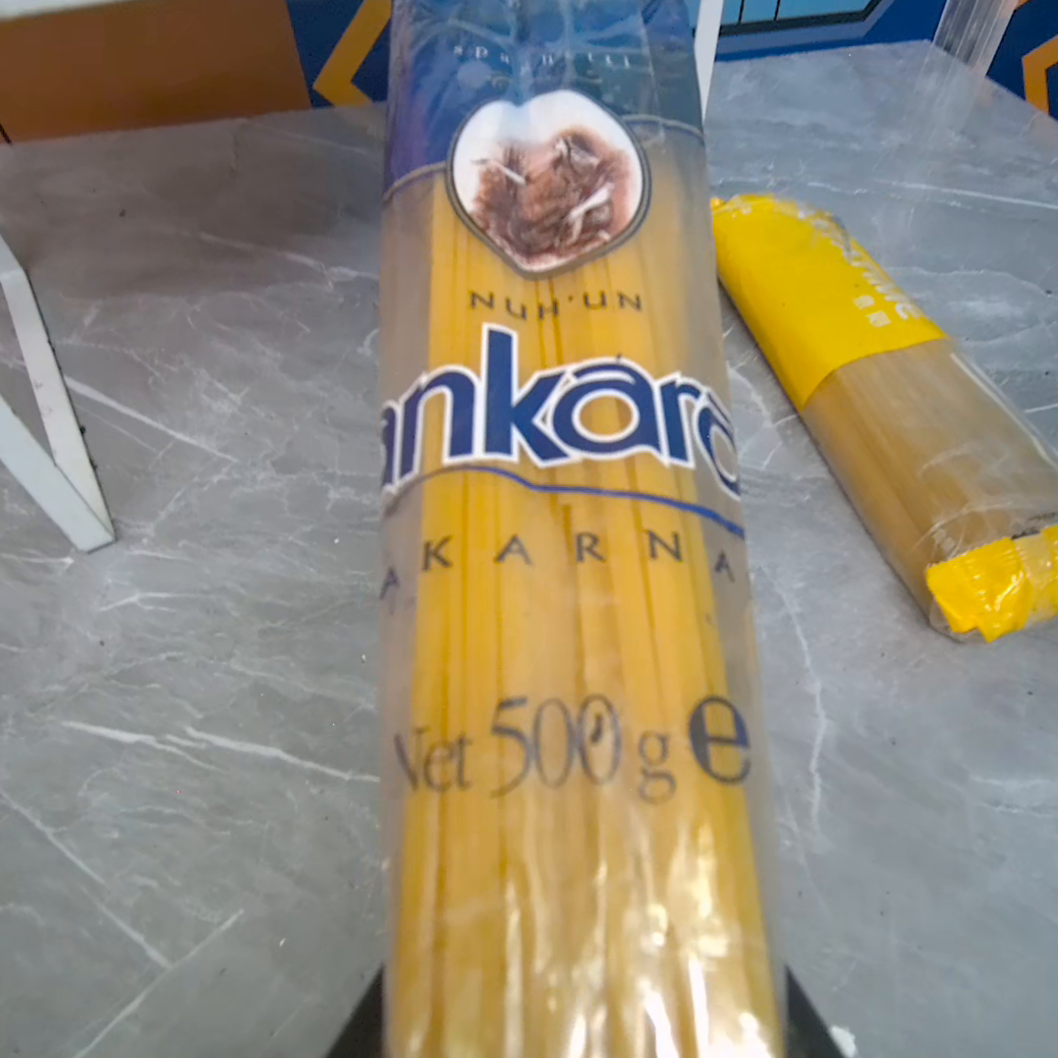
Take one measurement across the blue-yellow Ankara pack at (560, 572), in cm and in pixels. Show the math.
Physical span ≈ 5.2 cm
Edges: (383, 574), (748, 571)
Span in pixels = √((748 − 383)² + (574 − 571)²) = 365 px
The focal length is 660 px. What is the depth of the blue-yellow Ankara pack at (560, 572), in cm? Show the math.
Distance from the camera = focal length × physical span ÷ span in pixels = 660 × 5.2 ÷ 365 = 9.4 cm
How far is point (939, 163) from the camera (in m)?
0.464
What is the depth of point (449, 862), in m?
0.071
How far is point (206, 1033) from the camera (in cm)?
17.4
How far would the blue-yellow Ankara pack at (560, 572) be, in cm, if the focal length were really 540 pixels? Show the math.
Distance from the camera = focal length × physical span ÷ span in pixels = 540 × 5.2 ÷ 365 = 7.7 cm
